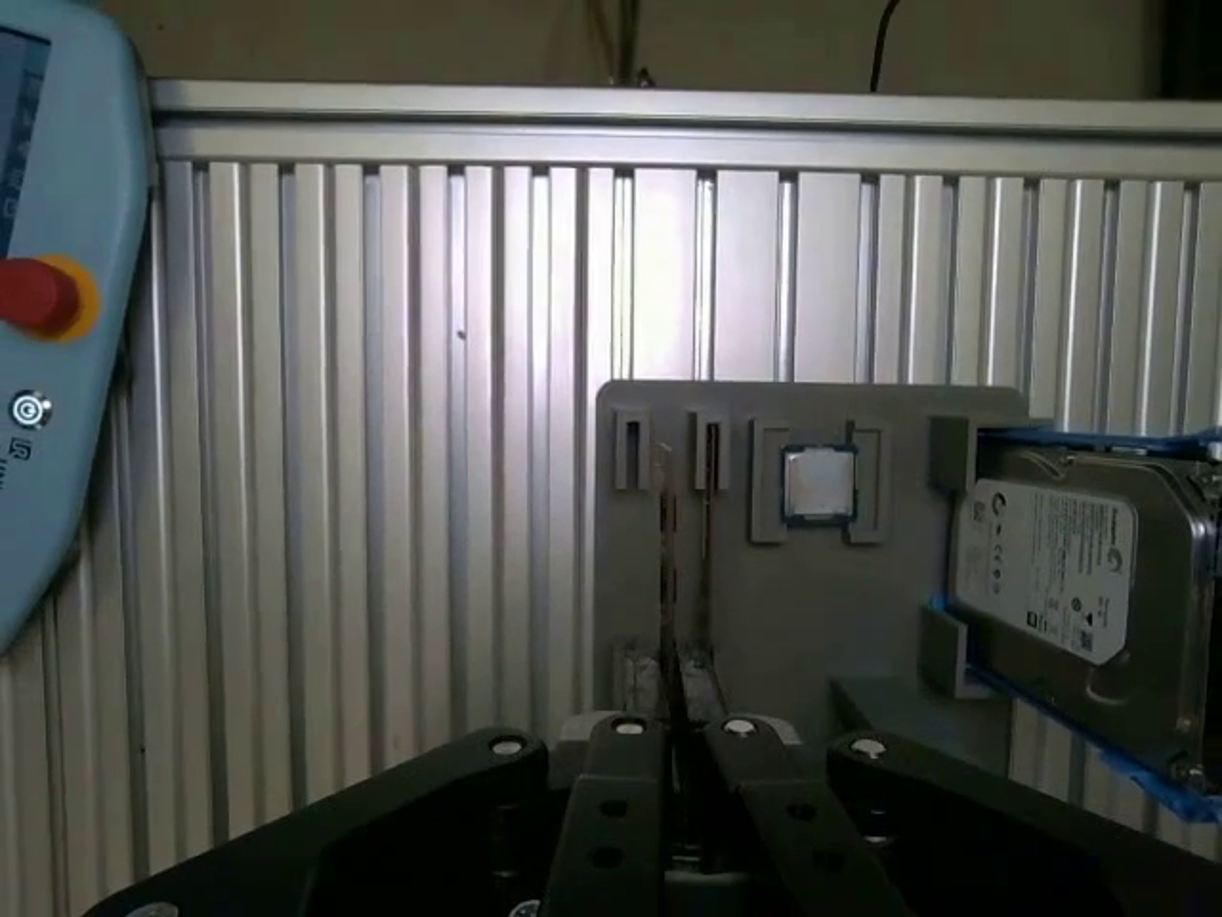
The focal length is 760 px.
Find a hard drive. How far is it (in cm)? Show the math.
Position in the image: (1083, 545)
Edge pixels: (1085, 438), (1085, 732)
Size in the image = 732 − 438 = 294 px
True size ≈ 10.5 cm
Depth = focal length × true size / size in the image = 760 × 10.5 / 294 = 27.1 cm
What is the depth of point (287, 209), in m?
0.355
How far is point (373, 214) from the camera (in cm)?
35.5
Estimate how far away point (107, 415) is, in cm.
35.7
